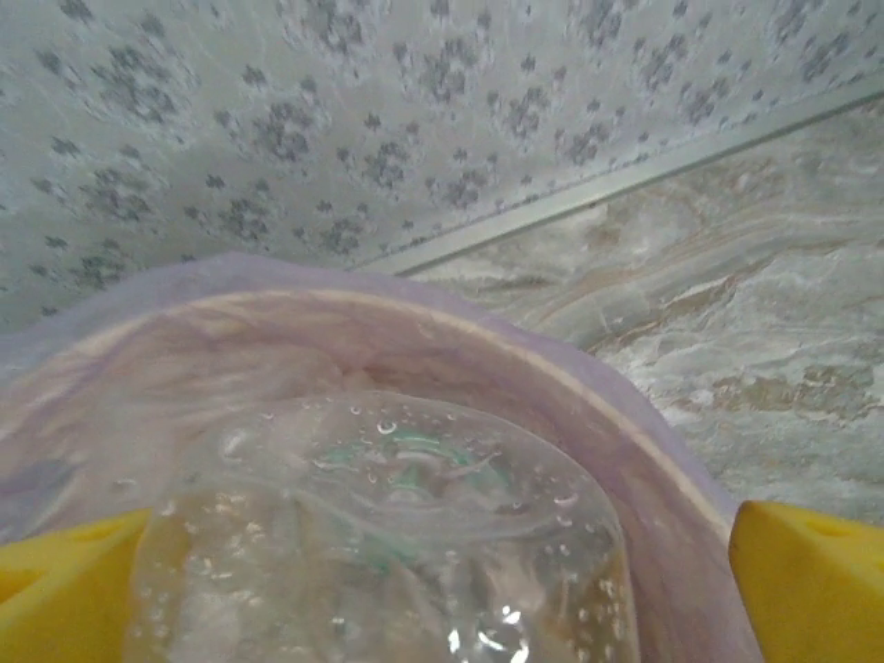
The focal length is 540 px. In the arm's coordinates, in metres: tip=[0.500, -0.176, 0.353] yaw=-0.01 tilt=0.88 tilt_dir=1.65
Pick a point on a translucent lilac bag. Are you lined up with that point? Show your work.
Translucent lilac bag: at (608, 416)
Going straight down, the gripper lands at: (506, 567)
Gap right in the image ≈ 0.033 m
Gap up in the image ≈ 0.029 m
Image right, in the arm's axes = (cos(yaw), sin(yaw)) = (cos(-0.01), sin(-0.01)) = (1.000, -0.010)
Image up, in the arm's axes = (-sin(yaw), cos(yaw)) = (0.010, 1.000)
Move = gap right × image right + gap up × image up = 0.033 × (1.000, -0.010) + 0.029 × (0.010, 1.000) = (0.033, 0.029) m
Goal = tip + move = (0.500, -0.176) + (0.033, 0.029) = (0.533, -0.147) m
Distance to move = √(0.033² + 0.029²) = 0.044 m
Lined up (within 0.02 m)? 0.044 ≥ 0.02, so no
